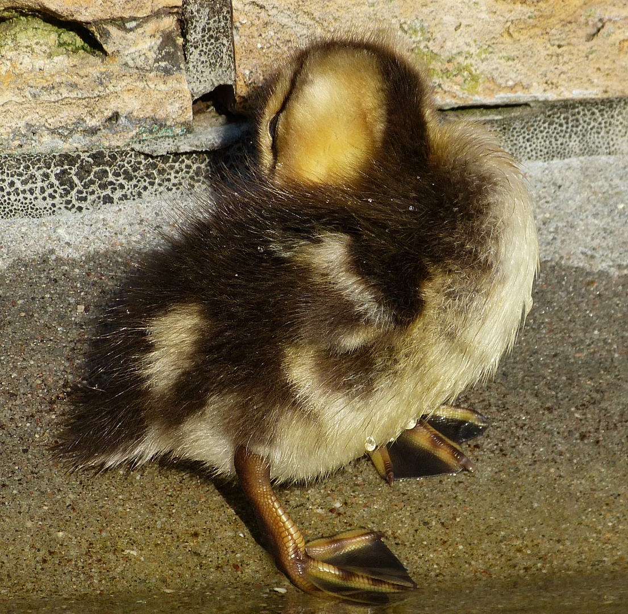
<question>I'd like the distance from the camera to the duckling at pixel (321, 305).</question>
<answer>0.225 meters</answer>
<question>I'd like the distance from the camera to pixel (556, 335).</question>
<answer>0.291 meters</answer>
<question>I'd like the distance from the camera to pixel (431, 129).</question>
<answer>0.238 meters</answer>
